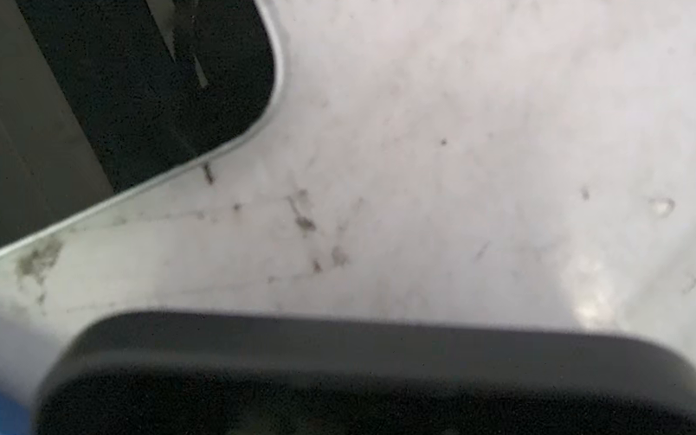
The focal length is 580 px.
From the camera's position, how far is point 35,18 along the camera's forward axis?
0.08m

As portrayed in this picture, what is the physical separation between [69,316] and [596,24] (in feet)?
0.31

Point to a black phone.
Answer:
(390, 423)

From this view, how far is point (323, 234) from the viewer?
3.72 inches

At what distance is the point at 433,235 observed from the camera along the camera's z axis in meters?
0.09

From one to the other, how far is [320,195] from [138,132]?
0.03 m

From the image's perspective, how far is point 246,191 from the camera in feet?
0.30

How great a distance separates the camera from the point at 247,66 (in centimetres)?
8.2

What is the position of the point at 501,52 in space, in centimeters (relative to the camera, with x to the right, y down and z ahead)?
(2.3, -2.4, 8.5)

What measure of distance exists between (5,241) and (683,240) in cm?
10.6

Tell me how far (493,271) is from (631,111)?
0.03 m

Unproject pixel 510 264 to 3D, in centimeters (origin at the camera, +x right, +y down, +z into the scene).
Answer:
(2.6, 0.6, 9.5)

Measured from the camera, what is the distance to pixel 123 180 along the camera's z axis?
88 millimetres

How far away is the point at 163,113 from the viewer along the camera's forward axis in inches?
3.35

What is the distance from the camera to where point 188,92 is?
0.08 meters
